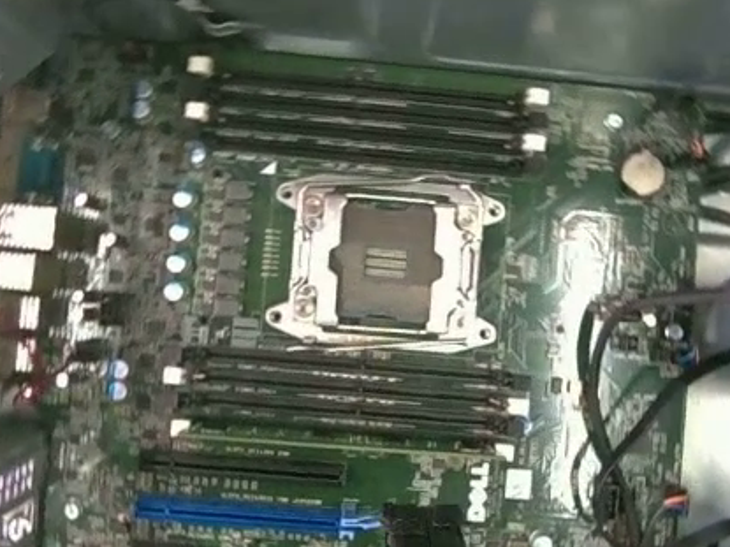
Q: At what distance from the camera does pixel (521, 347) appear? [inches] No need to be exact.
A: 12
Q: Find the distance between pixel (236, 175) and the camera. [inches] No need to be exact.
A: 12
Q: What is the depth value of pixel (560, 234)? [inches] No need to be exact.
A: 12
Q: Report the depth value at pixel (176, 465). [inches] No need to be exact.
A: 12
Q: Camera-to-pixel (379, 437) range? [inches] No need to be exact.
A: 12
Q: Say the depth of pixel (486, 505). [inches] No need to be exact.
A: 12
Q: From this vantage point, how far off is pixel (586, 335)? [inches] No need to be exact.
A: 12
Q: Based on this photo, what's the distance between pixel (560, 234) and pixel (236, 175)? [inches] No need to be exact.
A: 6
